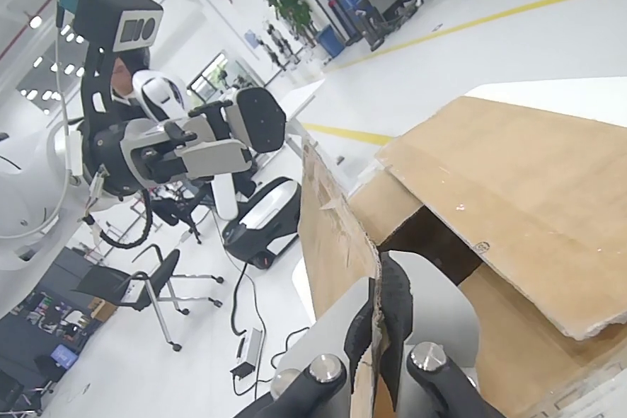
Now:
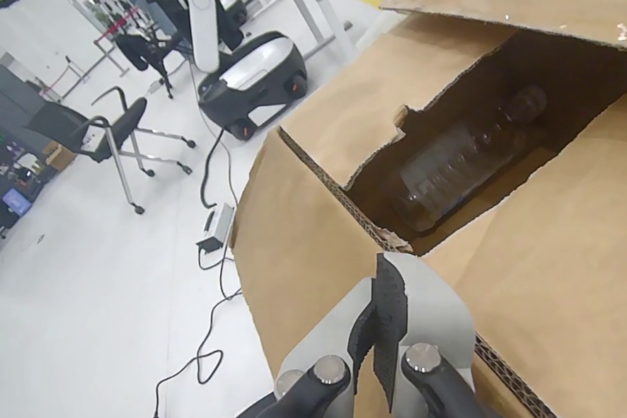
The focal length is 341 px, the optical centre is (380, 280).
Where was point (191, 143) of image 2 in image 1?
[219, 279]
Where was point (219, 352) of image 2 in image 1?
out of view
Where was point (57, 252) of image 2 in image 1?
[102, 399]
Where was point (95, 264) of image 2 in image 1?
[137, 407]
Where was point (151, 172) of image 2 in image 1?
[186, 311]
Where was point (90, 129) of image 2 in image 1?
[131, 282]
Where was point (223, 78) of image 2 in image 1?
[243, 222]
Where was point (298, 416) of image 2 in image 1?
on the gripper
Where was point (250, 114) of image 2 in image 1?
[269, 246]
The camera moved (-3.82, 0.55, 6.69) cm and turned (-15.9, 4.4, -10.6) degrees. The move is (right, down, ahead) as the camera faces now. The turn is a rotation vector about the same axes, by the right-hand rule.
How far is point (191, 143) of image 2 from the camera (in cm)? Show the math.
In image 1: (219, 279)
Lens distortion: small
Without the rotation = (219, 279) rotated by (15.9, -4.4, 10.6) degrees = (188, 144)
Shift in x = 188 - 191 = -3 px, too small to triangulate
Depth by eye ≈ 241.1 cm
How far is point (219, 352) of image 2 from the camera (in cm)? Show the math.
In image 1: out of view, so can't triangulate
Depth by eye ≈ 130.3 cm
